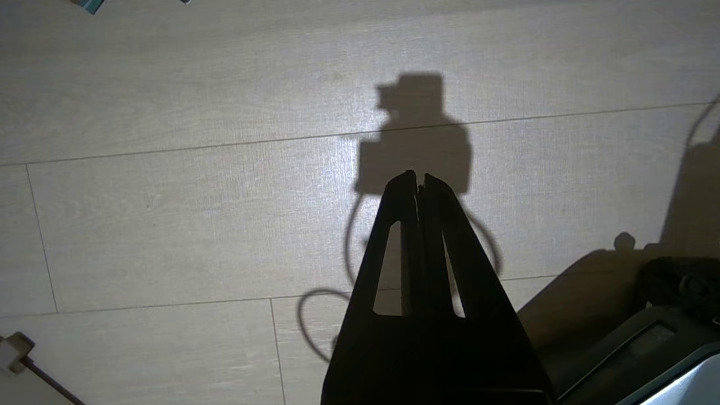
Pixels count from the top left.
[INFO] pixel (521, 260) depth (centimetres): 53.5
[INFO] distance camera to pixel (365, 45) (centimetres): 50.9
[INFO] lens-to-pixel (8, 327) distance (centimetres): 60.4
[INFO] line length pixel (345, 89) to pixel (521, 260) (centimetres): 30.6
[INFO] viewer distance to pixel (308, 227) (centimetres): 54.8
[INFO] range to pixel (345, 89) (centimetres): 51.9
